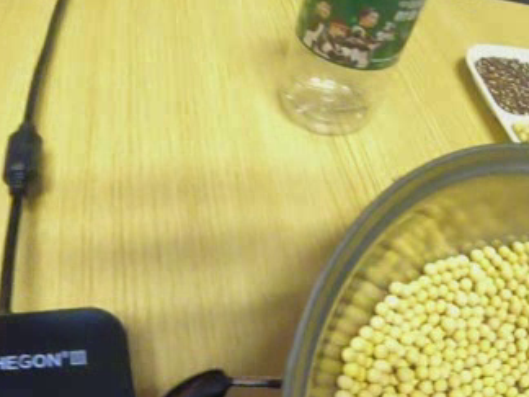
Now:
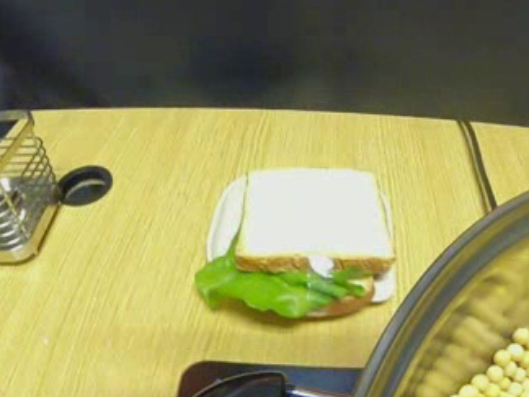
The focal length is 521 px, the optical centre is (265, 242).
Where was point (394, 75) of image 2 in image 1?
out of view
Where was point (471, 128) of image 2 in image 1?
out of view
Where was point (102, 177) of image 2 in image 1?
out of view
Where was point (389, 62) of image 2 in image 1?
out of view
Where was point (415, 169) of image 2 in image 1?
out of view
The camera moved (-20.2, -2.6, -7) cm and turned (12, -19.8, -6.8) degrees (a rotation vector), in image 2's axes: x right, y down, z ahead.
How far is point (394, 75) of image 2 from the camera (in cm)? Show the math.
In image 1: out of view, so can't triangulate
Depth by eye ≈ 51.5 cm
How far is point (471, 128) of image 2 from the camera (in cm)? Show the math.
In image 1: out of view, so can't triangulate
Depth by eye ≈ 49.7 cm
